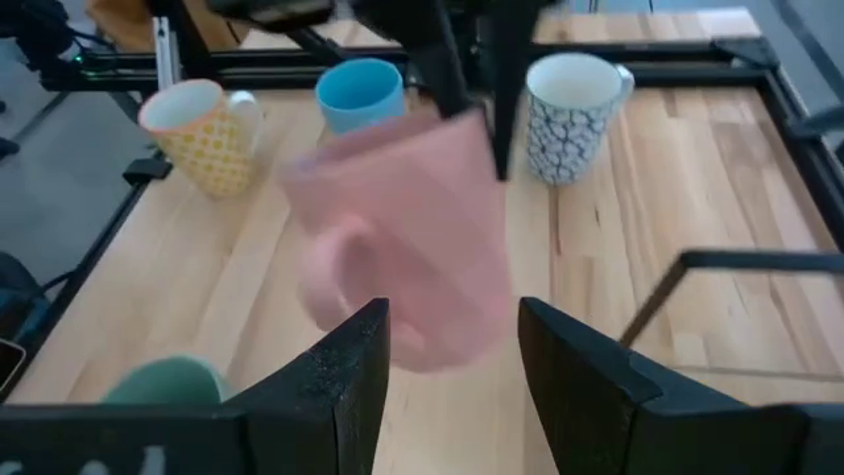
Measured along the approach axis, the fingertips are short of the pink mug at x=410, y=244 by 4.0 cm.
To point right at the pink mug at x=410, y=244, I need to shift 1.4 cm left and 0.3 cm up.
